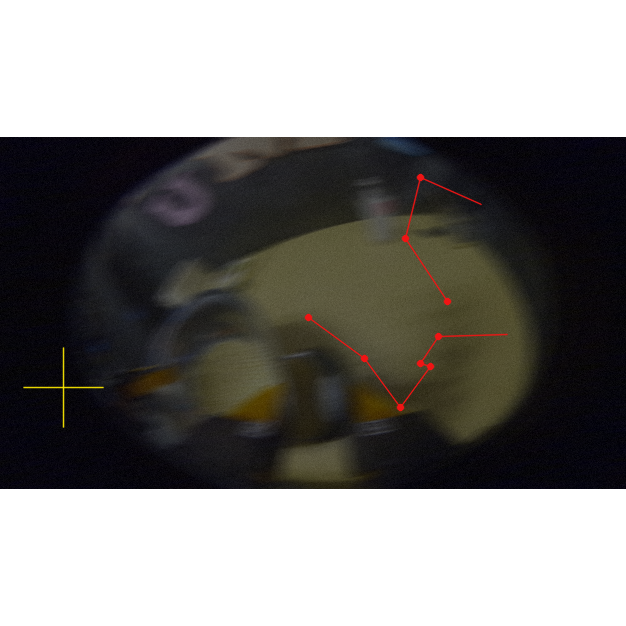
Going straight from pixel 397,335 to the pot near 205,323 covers thirty centimetres.
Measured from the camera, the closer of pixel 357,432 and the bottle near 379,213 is pixel 357,432.
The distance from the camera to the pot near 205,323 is twenty-one centimetres.
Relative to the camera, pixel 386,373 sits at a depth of nineteen centimetres.
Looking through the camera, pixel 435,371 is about fifteen centimetres away.
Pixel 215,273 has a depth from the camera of sixty centimetres.
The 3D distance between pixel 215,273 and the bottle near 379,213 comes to sixty-nine centimetres.
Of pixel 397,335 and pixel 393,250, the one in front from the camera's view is pixel 397,335.
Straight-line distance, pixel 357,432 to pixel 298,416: seventeen centimetres.
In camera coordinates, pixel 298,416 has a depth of nineteen centimetres.
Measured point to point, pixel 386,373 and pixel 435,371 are seven centimetres apart.
